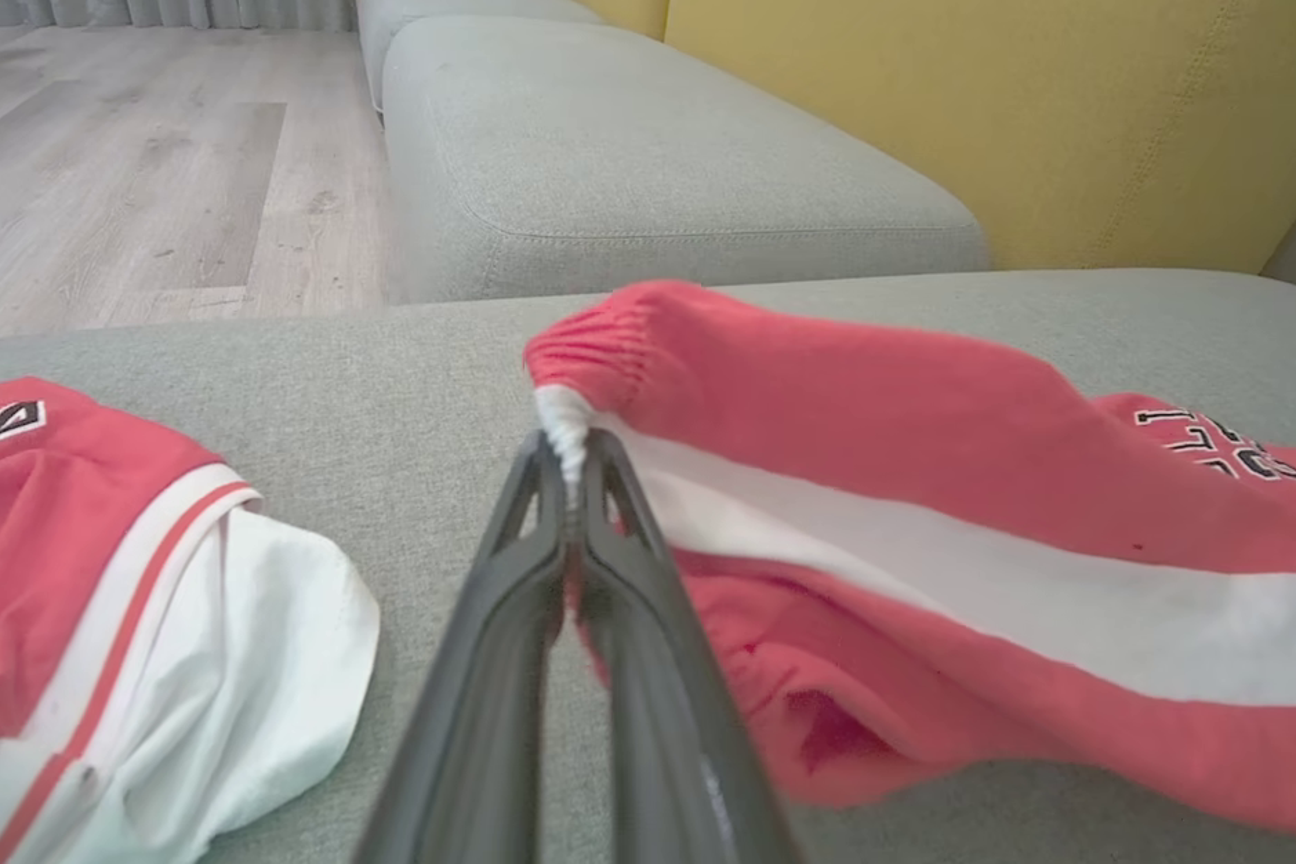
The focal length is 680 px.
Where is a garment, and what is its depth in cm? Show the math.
Pixel: (1013, 569)
Edge pixels: (956, 768), (1034, 357)
Apparent span = √((1034 − 956)² + (768 − 357)²) = 418 px
Actual span ≈ 7.6 cm
Distance = focal length × actual span ÷ apparent span = 680 × 7.6 ÷ 418 = 12.4 cm
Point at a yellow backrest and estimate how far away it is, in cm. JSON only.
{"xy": [1099, 37], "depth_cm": 62.0}
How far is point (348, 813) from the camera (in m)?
0.150
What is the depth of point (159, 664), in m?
0.147
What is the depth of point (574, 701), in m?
0.174
